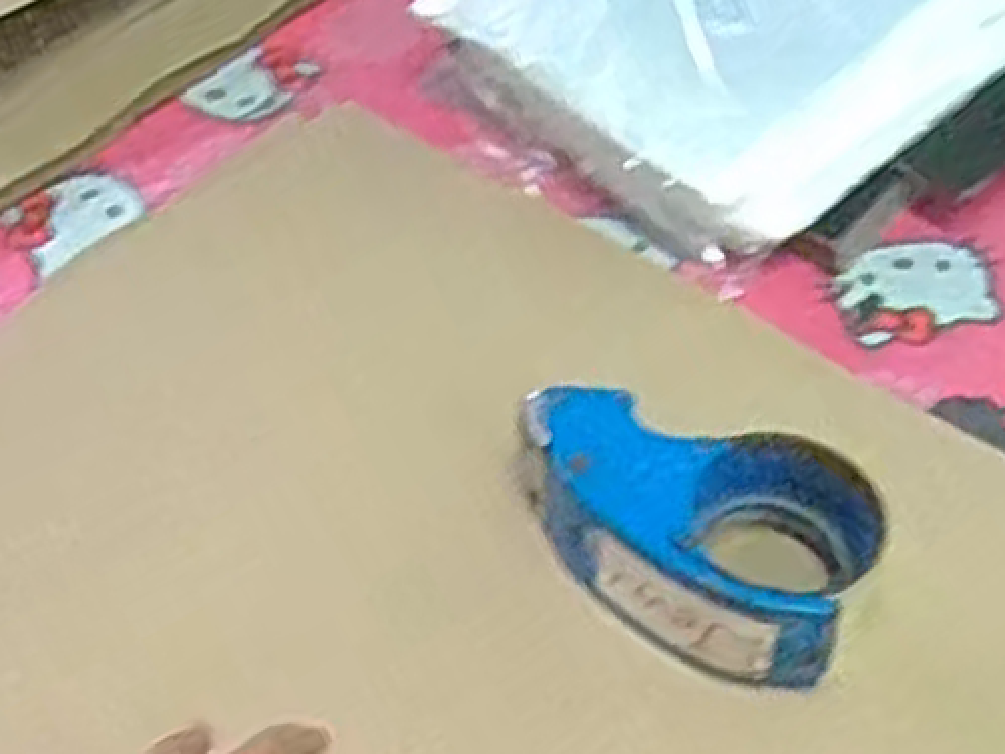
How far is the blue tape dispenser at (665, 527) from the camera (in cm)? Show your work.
Edge pixels: (519, 438), (886, 536)
Real span: about 15.5 cm
Apparent span = sqrt((886 - 519)^2 + (536 - 438)^2) = 380 px
Focal length: about 1360 px
Depth = focal length * real span / apparent span = 1360 * 15.5 / 380 = 55.5 cm
